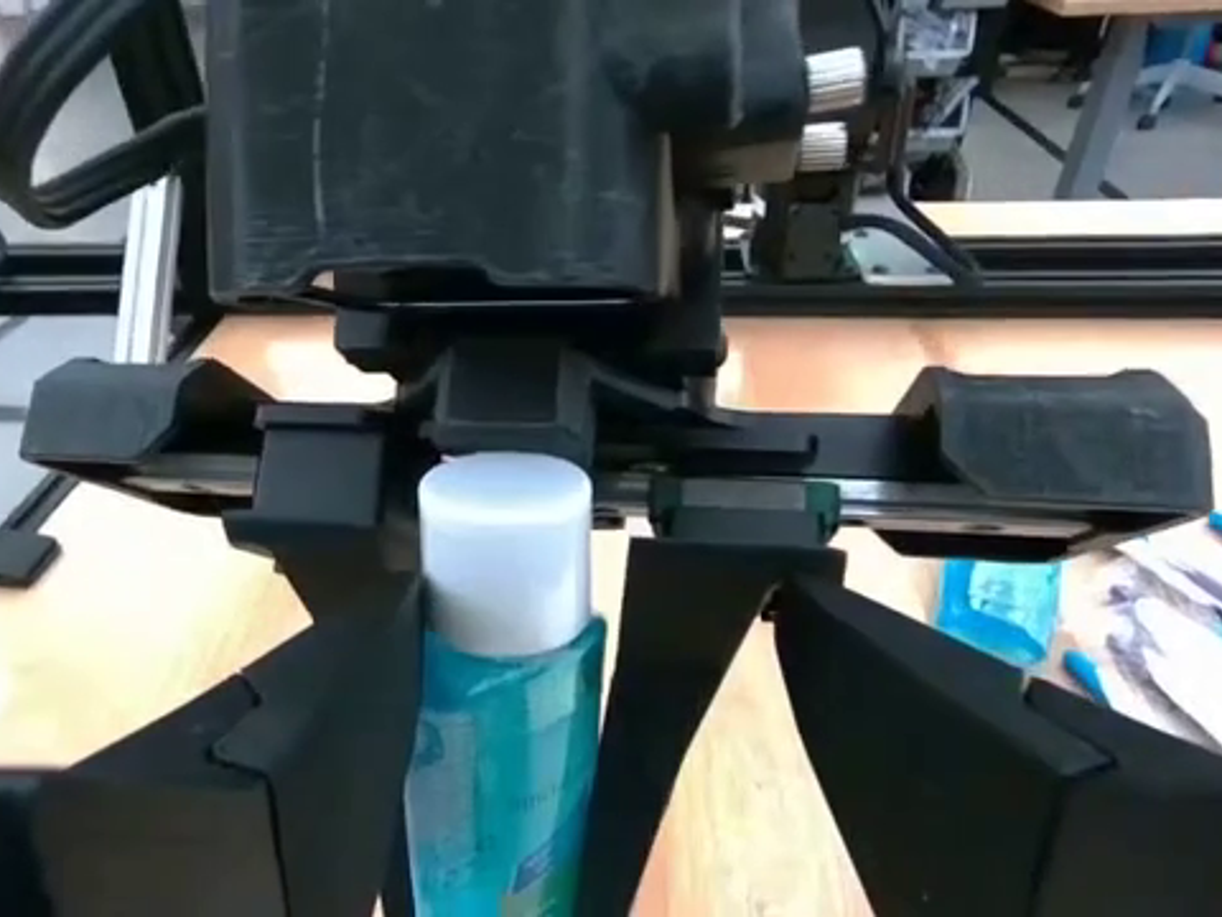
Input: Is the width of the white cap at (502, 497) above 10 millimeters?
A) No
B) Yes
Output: B)
